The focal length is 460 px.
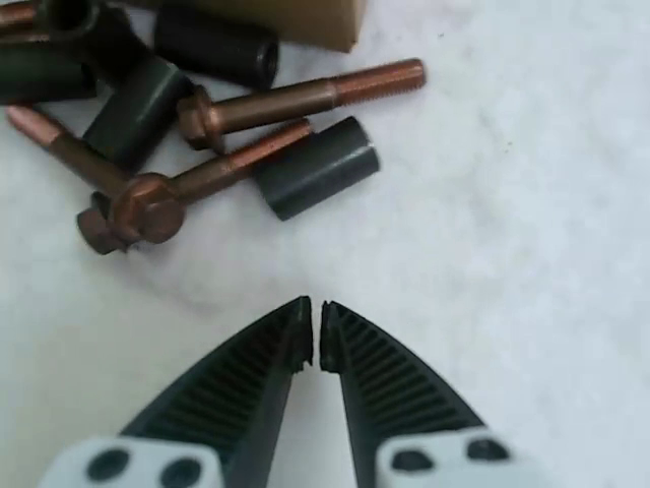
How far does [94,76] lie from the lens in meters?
0.138

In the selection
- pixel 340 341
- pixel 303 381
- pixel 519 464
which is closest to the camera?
pixel 519 464

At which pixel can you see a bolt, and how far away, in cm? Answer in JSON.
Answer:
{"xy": [306, 97], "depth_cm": 13.1}

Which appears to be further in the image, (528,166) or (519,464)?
(528,166)

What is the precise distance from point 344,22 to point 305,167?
42 millimetres

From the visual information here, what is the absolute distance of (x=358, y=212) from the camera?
0.136 metres

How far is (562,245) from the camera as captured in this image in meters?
0.132

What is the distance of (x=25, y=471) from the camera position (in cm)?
13.2

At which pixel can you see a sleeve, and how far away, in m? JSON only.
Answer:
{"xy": [316, 168], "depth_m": 0.122}

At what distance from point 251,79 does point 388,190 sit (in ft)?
0.169

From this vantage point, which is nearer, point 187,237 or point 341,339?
point 341,339

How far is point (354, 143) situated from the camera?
12.2 cm

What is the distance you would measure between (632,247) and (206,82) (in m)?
0.135

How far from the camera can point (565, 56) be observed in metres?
0.138

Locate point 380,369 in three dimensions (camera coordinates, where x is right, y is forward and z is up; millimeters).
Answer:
(9, 97, -26)

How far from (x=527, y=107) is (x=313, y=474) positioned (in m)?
0.123

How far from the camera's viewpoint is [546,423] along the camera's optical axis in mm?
127

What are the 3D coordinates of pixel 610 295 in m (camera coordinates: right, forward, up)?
(0.078, 0.130, -0.014)

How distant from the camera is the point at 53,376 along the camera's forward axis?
5.31 inches
